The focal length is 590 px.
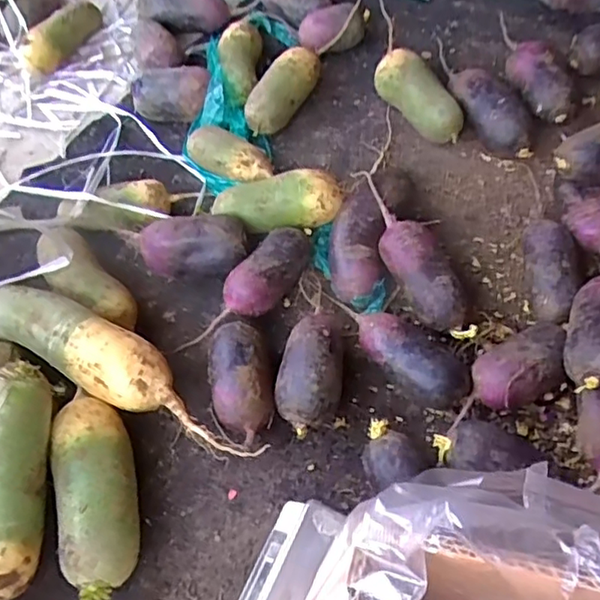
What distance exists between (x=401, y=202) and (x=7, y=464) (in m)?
0.483

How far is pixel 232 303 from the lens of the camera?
2.015 feet

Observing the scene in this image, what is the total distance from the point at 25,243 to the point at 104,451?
300 mm

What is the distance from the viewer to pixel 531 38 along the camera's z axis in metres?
0.755

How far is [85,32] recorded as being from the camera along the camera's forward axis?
0.860 m

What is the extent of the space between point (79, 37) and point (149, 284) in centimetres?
43.0

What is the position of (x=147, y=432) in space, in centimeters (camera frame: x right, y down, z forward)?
(-15.4, 13.4, 59.3)

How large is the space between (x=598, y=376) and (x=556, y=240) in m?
0.175

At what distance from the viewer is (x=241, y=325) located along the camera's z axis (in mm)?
592

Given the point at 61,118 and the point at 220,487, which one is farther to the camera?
the point at 61,118

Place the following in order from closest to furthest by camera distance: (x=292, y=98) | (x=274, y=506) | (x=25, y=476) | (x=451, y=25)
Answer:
(x=25, y=476) → (x=274, y=506) → (x=292, y=98) → (x=451, y=25)

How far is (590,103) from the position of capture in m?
0.746

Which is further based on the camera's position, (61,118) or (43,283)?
(61,118)

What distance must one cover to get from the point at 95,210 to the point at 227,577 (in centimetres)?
40.9

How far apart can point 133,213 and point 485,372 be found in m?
0.415

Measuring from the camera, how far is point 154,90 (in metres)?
0.742

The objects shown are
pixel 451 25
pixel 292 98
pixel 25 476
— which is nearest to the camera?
pixel 25 476

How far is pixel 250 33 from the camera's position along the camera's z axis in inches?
31.07

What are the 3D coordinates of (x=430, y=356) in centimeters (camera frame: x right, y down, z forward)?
(12.7, 5.5, 57.1)

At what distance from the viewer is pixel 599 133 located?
597 millimetres

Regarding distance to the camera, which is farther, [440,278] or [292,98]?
[292,98]

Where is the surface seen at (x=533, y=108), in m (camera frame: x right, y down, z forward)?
(0.281, -0.231, 0.706)

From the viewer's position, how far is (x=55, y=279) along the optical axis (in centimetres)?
62.6
